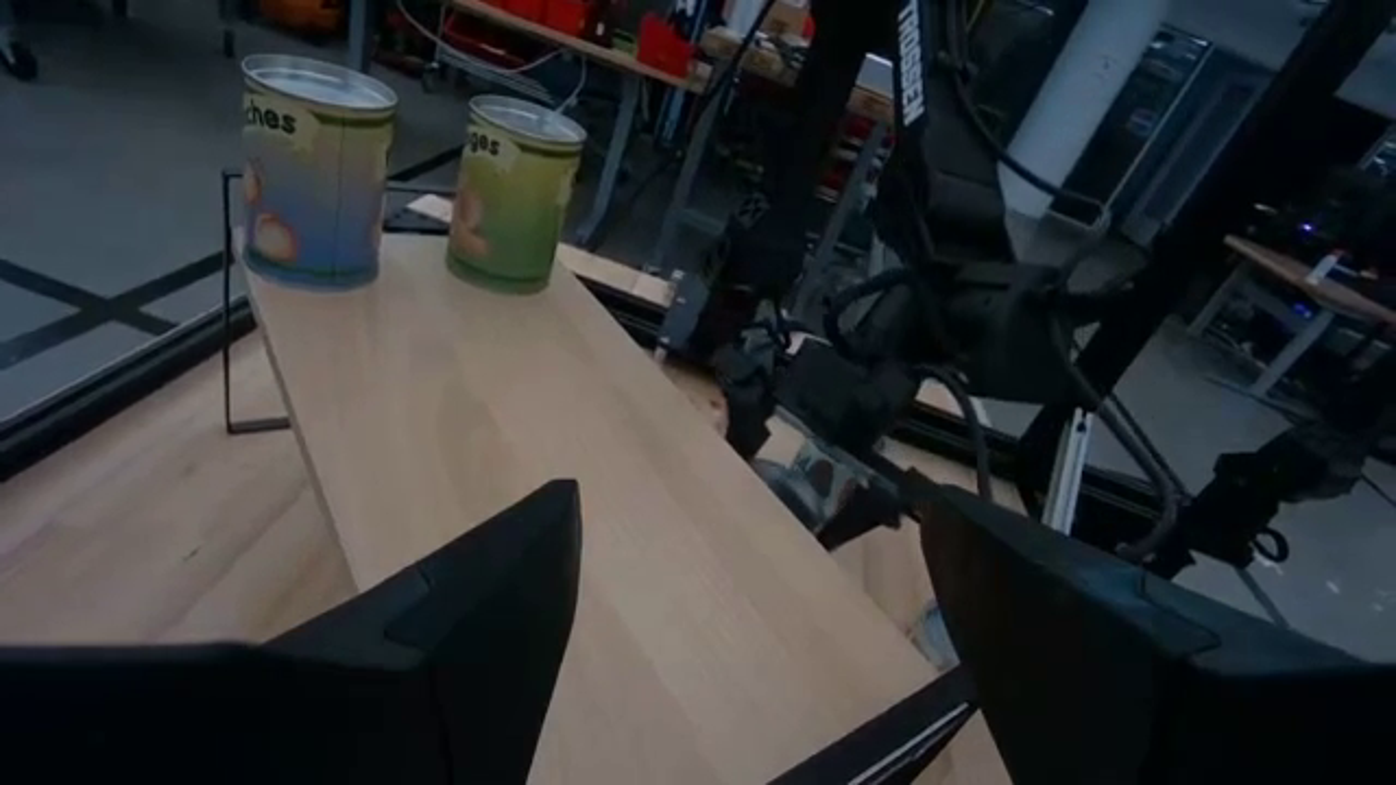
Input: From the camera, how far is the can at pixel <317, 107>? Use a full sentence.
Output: From where the picture was taken, the can at pixel <317, 107> is about 316 mm away.
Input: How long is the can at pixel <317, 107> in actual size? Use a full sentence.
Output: At full length, the can at pixel <317, 107> measures close to 111 mm.
